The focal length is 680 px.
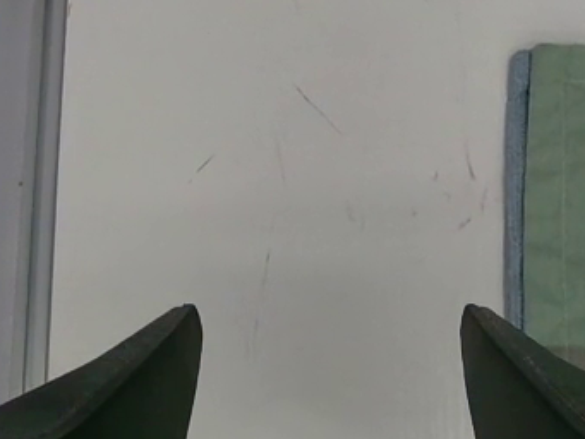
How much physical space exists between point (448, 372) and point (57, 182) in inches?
10.95

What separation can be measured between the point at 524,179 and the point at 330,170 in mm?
109

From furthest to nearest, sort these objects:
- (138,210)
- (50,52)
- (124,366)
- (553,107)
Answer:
(50,52) → (138,210) → (553,107) → (124,366)

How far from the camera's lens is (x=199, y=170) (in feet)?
1.38

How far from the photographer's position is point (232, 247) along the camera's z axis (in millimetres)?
403

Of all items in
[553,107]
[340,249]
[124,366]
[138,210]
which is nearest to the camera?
[124,366]

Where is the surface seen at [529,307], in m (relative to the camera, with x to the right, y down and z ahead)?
(0.122, 0.045, 0.339)

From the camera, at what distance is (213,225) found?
409 millimetres

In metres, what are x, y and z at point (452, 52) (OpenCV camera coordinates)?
(0.091, -0.095, 0.381)

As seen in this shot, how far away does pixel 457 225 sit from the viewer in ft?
1.19

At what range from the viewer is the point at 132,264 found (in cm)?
42.2

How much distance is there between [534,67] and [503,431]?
29.0 centimetres

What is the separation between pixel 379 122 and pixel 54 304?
23.4cm

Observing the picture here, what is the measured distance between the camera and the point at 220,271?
1.320 feet

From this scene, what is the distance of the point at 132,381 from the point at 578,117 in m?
0.31

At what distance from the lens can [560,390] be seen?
3.59 inches

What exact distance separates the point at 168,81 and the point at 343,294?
0.587ft

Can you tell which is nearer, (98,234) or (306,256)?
(306,256)

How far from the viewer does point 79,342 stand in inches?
16.71

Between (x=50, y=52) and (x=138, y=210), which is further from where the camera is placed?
(x=50, y=52)

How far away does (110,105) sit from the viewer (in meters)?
0.45

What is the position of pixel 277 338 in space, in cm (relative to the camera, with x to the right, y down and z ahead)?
(-0.8, 6.8, 38.4)

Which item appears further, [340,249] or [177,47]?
[177,47]
